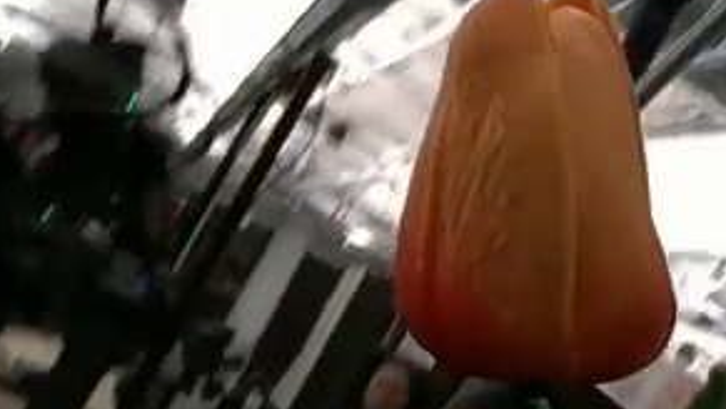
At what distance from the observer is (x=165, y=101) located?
59.2 centimetres

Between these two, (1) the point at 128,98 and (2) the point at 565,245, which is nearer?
(2) the point at 565,245

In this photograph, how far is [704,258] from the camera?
423.9 cm

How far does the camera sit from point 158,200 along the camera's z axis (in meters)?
0.654

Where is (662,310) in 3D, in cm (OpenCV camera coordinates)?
(3.7, 1.3, 9.5)

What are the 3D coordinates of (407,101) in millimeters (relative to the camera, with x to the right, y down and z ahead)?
(304, -665, 5323)

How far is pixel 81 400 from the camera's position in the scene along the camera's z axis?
0.780 m

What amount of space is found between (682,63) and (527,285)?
2.641 feet

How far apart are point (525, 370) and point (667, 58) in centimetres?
80.8

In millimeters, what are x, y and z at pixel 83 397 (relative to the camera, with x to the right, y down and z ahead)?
(-261, 183, 781)

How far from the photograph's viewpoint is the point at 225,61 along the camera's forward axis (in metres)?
5.356

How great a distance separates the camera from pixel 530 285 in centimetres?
9.2

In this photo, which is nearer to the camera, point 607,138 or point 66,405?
point 607,138

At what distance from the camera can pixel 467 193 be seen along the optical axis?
9.7cm

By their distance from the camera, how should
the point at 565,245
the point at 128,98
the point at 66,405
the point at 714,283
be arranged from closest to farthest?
the point at 565,245
the point at 128,98
the point at 66,405
the point at 714,283

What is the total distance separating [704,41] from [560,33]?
2.572 feet

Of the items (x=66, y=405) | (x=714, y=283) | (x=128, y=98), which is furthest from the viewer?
(x=714, y=283)

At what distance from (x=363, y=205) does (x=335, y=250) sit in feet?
1.179

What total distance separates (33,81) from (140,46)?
0.238ft

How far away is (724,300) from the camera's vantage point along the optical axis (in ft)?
13.320

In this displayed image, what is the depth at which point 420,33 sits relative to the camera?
4.098 m

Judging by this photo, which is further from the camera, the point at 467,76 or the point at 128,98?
the point at 128,98

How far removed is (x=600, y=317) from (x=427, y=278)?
21 mm
